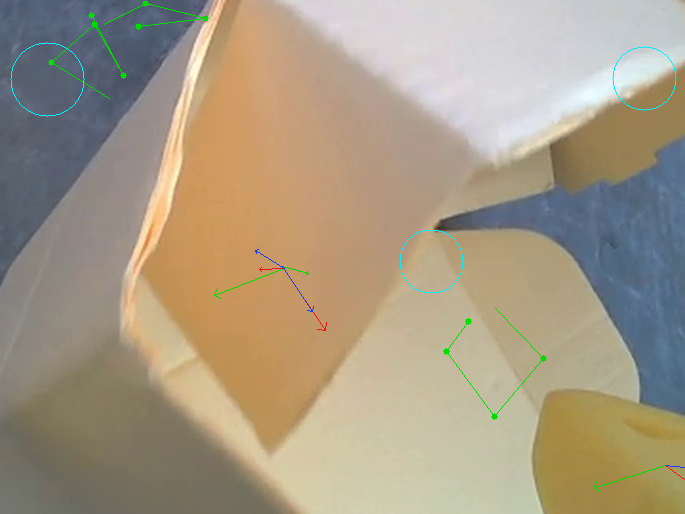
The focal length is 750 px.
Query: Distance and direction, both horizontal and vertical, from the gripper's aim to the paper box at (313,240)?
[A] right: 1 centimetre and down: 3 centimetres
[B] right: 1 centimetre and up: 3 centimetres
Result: B
